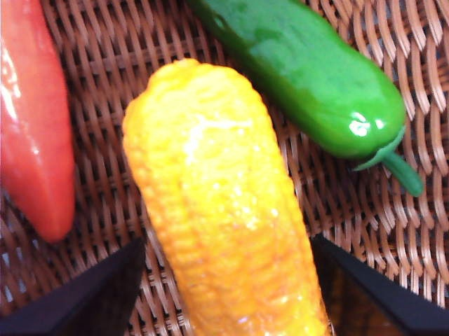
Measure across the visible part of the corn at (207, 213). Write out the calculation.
Actual size ≈ 4.5 cm
Endpoints: (155, 232), (293, 184)
Size in pixels = √((293 − 155)² + (232 − 184)²) = 146 px
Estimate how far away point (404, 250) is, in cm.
13.7
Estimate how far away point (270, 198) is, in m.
0.09
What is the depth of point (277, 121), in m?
0.14
